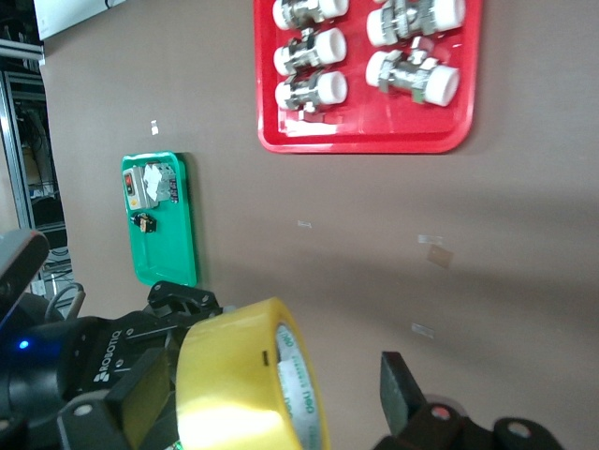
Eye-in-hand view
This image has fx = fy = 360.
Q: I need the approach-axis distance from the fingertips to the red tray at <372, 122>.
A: Approx. 14 in.
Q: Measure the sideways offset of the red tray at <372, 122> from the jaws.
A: Right by 4 in.
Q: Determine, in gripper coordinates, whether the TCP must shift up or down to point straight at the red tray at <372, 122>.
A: Up.
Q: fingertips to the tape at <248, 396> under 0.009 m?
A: No.
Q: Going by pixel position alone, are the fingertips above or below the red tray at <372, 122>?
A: Below.
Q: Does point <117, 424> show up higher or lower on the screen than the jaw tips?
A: Lower.
